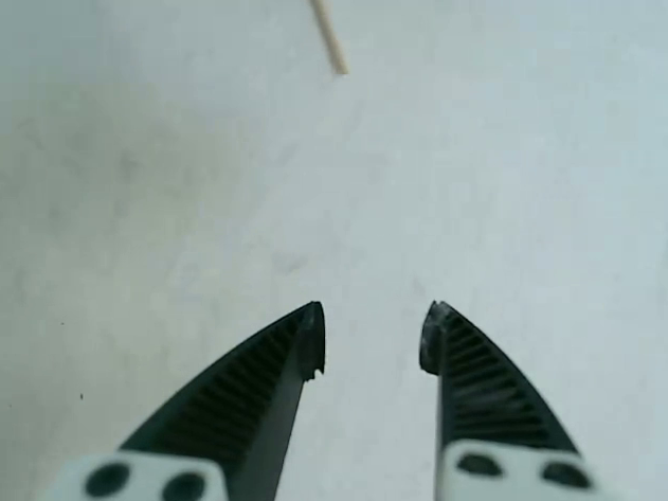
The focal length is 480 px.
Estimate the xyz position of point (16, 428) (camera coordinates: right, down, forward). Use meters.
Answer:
(-0.146, 0.082, 0.221)

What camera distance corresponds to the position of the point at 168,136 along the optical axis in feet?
0.80

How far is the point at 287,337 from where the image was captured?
11.5cm

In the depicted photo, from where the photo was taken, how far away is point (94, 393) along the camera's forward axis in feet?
0.75

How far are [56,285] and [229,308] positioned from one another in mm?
81

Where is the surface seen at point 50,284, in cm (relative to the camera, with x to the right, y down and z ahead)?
(-13.5, 1.6, 22.8)

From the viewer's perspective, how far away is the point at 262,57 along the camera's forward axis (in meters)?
0.26

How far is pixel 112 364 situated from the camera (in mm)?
231

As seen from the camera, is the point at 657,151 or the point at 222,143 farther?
the point at 657,151

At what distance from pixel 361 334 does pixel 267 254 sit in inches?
2.58

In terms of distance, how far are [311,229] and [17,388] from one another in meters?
0.16

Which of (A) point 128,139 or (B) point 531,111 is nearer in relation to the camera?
(A) point 128,139

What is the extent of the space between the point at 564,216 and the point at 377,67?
0.461 feet

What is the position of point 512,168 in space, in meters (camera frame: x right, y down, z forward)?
(0.104, -0.048, 0.282)

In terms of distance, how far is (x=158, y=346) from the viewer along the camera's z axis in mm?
236

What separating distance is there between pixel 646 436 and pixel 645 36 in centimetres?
25.0

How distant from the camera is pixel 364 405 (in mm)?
255

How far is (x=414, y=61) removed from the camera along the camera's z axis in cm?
27.5

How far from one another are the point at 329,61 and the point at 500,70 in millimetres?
103

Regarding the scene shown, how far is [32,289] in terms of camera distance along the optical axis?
226 millimetres
